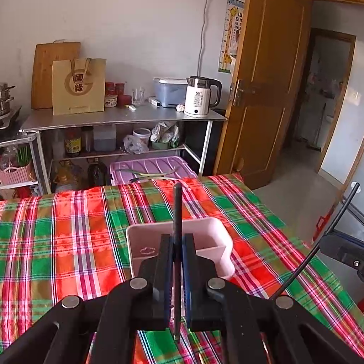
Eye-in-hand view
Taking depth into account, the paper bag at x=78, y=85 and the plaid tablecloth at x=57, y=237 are 94 centimetres apart.
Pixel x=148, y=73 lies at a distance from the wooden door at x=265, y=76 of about 83 centimetres.
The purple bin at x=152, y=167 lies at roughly 148 centimetres from the camera.
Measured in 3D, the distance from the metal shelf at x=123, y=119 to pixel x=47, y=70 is 66 centimetres.
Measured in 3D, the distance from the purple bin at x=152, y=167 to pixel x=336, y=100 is 353 centimetres.
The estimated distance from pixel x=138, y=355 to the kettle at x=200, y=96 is 122 centimetres.
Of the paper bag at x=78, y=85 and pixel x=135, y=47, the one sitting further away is pixel x=135, y=47.
